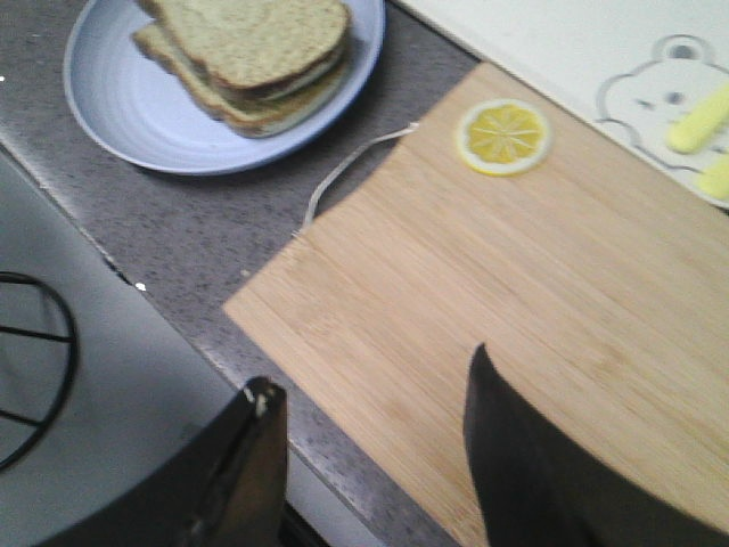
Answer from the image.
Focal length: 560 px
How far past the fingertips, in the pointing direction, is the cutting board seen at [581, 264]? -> 8.1 in
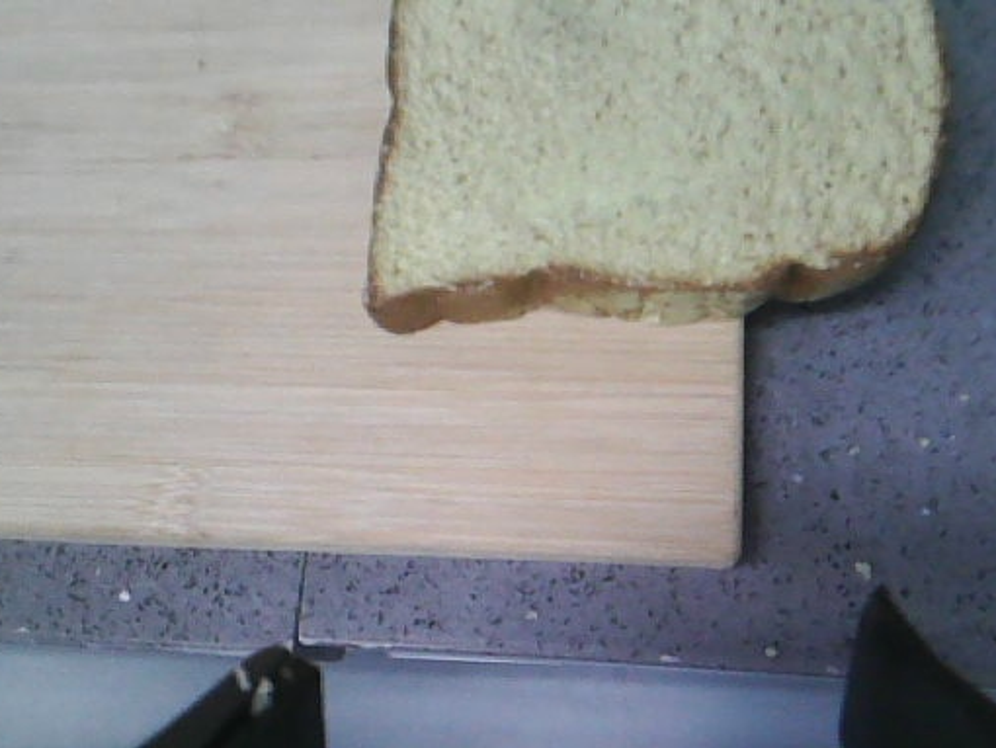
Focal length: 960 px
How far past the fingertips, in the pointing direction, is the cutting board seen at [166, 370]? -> 5.9 in
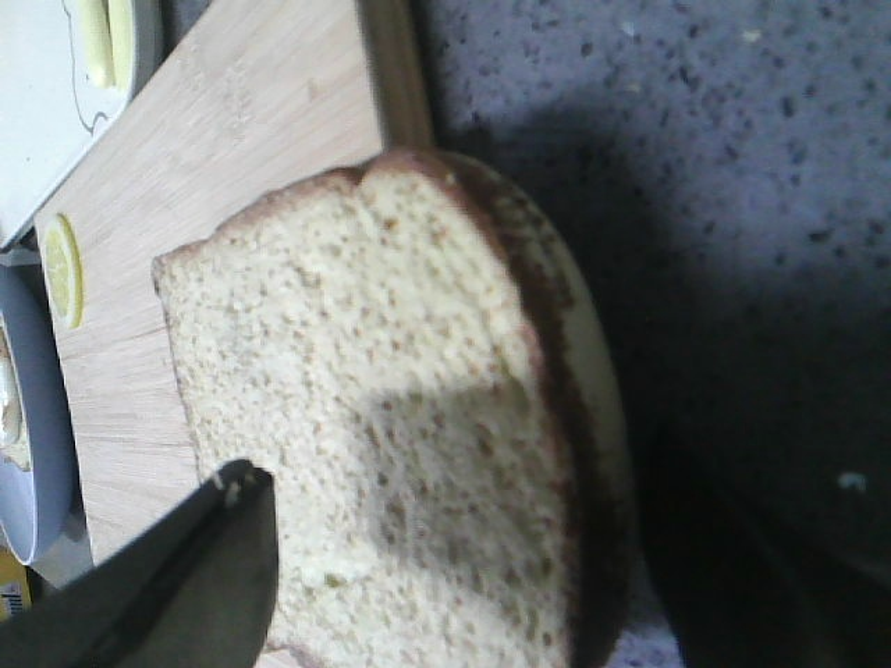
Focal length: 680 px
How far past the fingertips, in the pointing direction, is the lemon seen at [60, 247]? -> 9.1 in
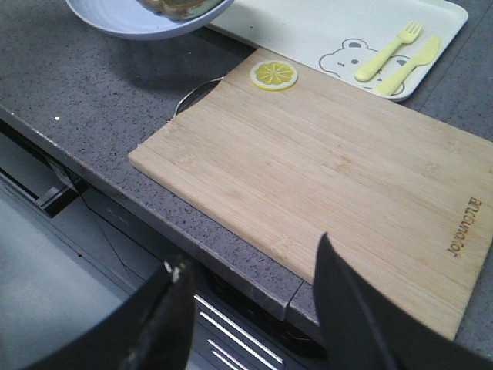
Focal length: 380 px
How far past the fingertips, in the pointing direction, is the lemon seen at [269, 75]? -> 14.9 in
